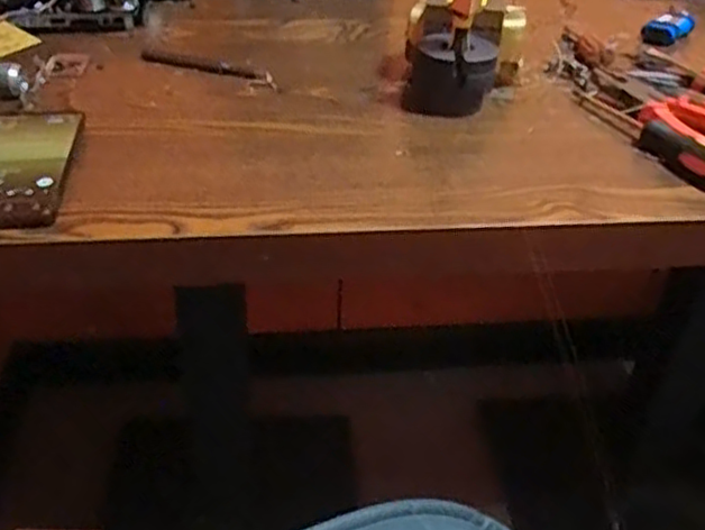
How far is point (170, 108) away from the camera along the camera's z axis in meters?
0.603

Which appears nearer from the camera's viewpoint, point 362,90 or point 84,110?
point 84,110

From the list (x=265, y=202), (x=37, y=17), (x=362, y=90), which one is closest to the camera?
(x=265, y=202)

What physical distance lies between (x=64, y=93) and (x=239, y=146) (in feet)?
0.559

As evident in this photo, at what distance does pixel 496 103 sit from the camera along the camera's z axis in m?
0.653

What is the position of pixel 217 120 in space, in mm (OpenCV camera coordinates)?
(-109, -115, 597)

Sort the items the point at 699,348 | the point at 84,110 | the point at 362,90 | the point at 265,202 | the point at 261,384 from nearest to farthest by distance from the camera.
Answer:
the point at 265,202 < the point at 84,110 < the point at 362,90 < the point at 699,348 < the point at 261,384

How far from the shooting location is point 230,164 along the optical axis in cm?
54.1

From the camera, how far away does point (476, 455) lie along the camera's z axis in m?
1.402

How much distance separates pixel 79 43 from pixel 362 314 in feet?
2.627

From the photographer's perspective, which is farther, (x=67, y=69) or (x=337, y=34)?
(x=337, y=34)

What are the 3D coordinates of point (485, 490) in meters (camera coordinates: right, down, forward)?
(0.247, 0.418, 1.371)

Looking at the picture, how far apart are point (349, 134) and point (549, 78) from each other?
8.79 inches

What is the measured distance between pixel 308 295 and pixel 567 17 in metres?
0.670

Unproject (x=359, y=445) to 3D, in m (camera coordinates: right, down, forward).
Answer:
(0.014, 0.347, 1.417)

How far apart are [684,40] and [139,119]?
58.1cm

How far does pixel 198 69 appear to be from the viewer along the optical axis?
2.215 ft

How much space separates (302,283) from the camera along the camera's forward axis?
1.318 metres

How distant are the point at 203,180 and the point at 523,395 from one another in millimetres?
1016

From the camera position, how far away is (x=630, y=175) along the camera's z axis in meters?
0.560

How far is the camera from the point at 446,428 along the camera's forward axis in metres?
1.414

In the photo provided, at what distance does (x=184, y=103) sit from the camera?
0.613 meters
